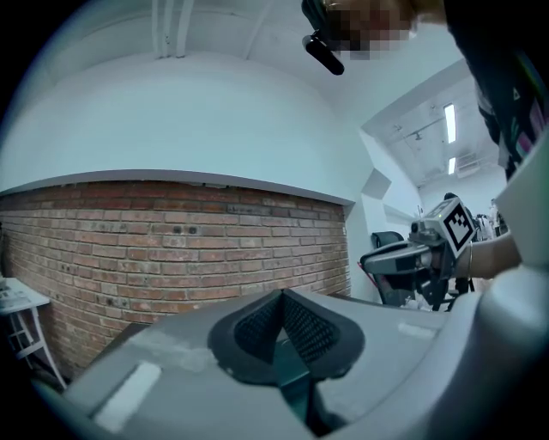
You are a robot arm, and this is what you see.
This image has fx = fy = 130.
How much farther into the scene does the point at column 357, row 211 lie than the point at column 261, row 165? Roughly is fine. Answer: The offset in depth of the point at column 357, row 211 relative to the point at column 261, row 165 is 0.30 m.
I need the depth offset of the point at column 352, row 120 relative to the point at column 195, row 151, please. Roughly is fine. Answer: The range offset of the point at column 352, row 120 beyond the point at column 195, row 151 is 0.50 m.
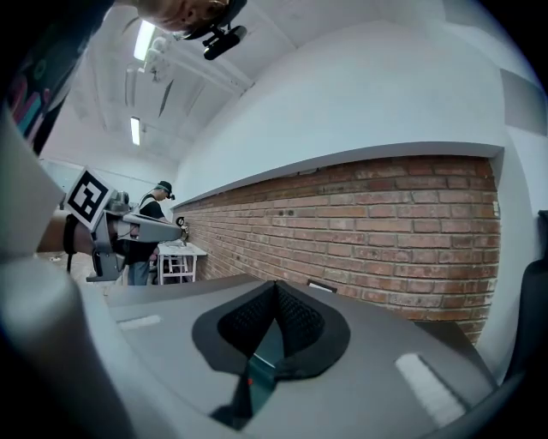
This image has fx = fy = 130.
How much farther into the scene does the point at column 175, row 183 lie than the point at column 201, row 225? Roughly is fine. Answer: The offset in depth of the point at column 175, row 183 relative to the point at column 201, row 225 is 1.80 m.
